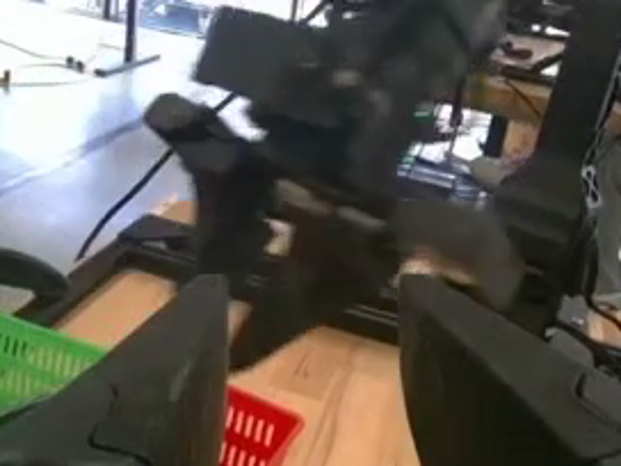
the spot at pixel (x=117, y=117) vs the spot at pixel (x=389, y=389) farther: The spot at pixel (x=117, y=117).
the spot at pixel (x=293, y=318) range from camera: 11.7 in.
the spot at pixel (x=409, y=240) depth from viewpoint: 10.2 in.
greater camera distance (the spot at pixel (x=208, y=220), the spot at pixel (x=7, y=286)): The spot at pixel (x=7, y=286).
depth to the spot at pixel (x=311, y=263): 11.3 in.
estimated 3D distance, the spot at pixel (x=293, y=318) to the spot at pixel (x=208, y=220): 2.3 in.
